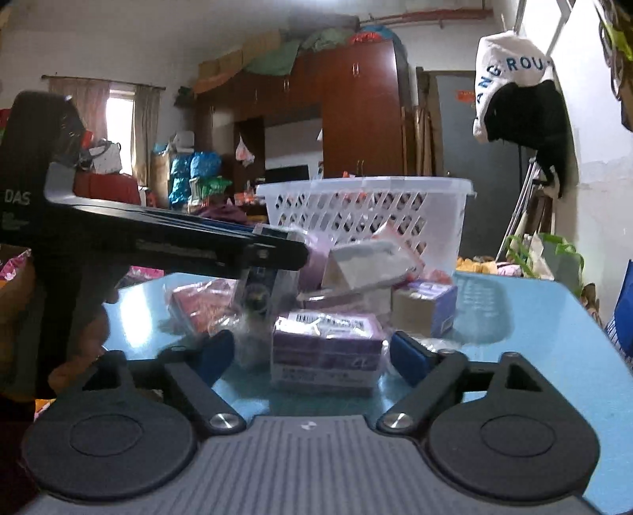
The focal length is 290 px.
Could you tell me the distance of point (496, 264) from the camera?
108.7 centimetres

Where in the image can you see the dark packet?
(258, 289)

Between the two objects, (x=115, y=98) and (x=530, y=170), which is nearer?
(x=530, y=170)

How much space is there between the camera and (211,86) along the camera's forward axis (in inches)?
125.10

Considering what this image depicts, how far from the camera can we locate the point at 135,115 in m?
3.009

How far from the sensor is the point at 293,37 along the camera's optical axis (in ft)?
8.443

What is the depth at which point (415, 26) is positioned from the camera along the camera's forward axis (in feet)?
7.603

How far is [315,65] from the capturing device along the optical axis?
8.129ft

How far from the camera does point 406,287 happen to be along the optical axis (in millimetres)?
215

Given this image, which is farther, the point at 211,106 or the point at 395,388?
the point at 211,106

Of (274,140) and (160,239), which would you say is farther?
(274,140)

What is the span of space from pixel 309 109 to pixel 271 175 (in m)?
0.916

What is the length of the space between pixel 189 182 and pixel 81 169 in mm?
1311

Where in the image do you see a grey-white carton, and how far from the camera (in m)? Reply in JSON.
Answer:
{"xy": [368, 260], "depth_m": 0.210}

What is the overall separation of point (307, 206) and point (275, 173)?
315.2 centimetres

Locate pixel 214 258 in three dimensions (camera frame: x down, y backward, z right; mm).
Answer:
(-3, -134, -47)

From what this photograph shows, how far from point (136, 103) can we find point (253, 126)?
169.2 cm

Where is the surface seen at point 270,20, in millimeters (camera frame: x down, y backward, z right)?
(-2984, -2686, -526)

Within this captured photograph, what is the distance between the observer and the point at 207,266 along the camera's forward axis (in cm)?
13.4
